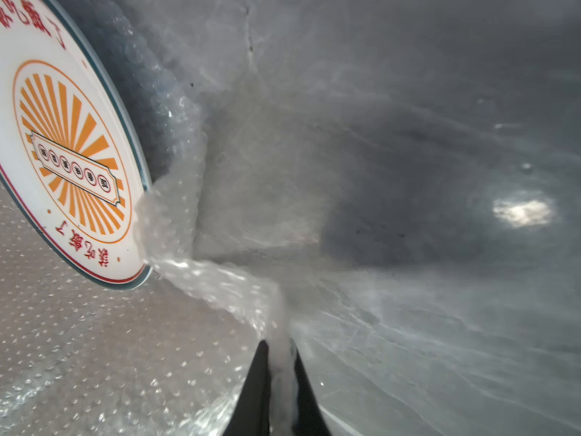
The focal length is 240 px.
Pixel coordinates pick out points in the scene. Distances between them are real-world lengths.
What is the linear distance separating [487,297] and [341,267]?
54mm

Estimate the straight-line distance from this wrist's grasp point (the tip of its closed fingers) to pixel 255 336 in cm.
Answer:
7.9

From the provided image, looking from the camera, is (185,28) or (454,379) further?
(454,379)

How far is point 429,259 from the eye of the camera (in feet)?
0.326

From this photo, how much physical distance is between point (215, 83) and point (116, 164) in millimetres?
89

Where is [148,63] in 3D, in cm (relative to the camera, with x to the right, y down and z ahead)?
(-6.5, -6.6, 10.7)

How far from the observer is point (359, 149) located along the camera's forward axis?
9.2 cm

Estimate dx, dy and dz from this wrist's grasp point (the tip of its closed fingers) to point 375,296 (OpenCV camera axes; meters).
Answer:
(0.044, -0.015, 0.021)

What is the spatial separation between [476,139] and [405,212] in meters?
0.030

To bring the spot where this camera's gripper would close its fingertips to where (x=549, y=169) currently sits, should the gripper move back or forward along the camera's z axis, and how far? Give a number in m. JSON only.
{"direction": "back", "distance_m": 0.021}

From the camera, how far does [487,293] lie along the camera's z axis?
0.316 feet

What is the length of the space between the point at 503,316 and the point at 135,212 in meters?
0.195

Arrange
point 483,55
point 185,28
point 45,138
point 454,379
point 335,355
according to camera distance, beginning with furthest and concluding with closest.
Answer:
point 45,138 > point 335,355 > point 454,379 > point 185,28 > point 483,55

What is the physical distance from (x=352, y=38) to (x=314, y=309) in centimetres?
11.5

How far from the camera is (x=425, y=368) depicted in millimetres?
122

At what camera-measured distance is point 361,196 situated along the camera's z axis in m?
0.099

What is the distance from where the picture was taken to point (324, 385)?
160 mm

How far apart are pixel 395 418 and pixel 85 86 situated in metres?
0.244

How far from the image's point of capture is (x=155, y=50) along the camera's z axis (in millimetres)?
104

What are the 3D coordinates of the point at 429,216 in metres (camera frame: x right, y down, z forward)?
(0.051, -0.001, 0.093)

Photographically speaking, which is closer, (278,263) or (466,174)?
(466,174)

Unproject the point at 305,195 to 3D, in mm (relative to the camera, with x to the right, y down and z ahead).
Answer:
(6, -9, 108)

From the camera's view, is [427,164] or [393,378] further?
[393,378]

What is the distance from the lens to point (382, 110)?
8.4cm

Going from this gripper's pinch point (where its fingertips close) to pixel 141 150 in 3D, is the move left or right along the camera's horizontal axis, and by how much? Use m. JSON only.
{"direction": "left", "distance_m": 0.074}

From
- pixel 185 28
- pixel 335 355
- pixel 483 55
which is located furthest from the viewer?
pixel 335 355

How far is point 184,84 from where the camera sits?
0.106 meters
